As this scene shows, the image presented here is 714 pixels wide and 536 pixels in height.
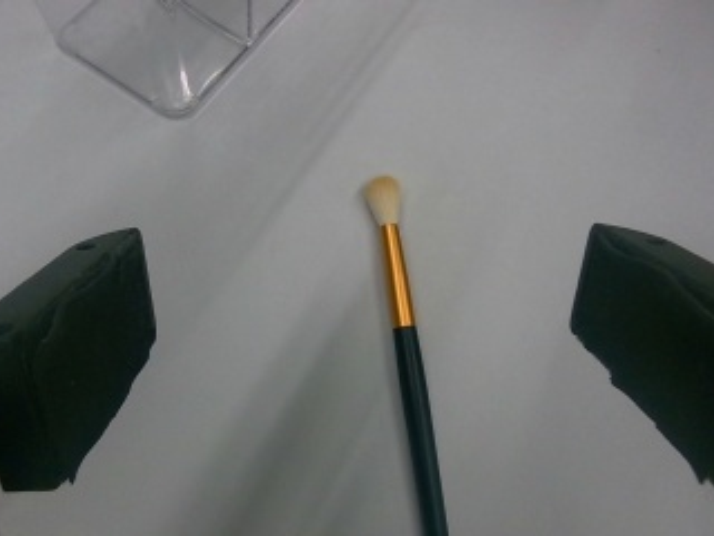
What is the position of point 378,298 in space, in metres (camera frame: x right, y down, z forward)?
(0.007, 0.010, 0.164)

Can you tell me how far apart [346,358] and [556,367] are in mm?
72

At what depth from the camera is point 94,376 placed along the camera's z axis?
0.07m

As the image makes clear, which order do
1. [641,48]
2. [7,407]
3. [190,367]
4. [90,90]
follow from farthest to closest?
[641,48], [90,90], [190,367], [7,407]

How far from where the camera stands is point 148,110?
0.17 meters

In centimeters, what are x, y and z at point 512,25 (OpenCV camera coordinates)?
(6.7, -10.5, 21.4)

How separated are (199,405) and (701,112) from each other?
0.24 metres

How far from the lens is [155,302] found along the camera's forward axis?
150mm

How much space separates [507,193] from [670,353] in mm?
118

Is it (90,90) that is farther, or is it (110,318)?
(90,90)

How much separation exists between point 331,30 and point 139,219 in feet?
0.36

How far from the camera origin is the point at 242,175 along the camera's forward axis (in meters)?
0.17

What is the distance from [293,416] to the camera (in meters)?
0.15

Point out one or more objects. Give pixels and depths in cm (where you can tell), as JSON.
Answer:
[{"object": "slim makeup brush", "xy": [411, 369], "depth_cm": 15.6}, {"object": "white counter", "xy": [547, 123], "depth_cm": 20.0}, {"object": "clear plastic organizer", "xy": [175, 52]}]

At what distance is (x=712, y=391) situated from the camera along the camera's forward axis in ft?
0.23

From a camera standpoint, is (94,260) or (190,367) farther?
(190,367)

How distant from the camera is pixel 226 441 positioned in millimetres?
142

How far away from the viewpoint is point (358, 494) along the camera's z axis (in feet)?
0.47
